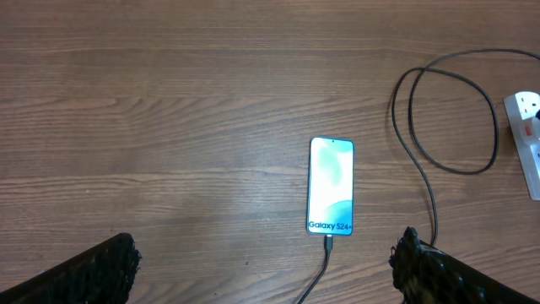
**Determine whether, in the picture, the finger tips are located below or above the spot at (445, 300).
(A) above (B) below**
A

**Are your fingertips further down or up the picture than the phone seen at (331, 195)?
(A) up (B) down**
B

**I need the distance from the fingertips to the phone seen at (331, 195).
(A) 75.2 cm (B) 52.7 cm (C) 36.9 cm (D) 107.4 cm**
C

